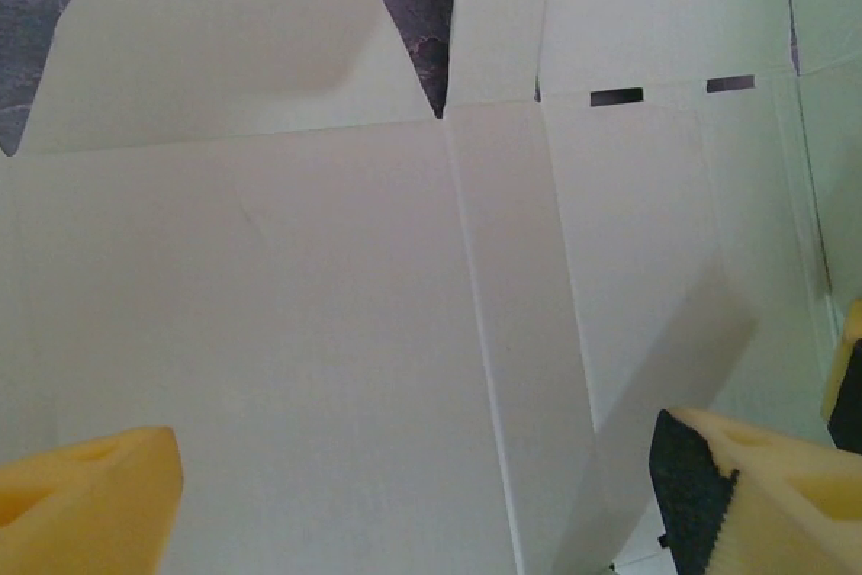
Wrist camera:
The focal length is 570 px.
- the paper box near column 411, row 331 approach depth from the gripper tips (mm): 59
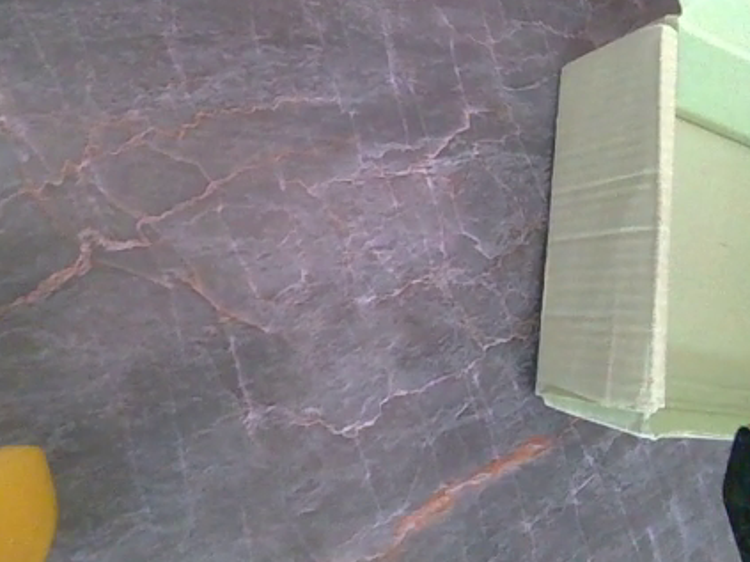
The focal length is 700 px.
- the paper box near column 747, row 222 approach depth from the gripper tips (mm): 159
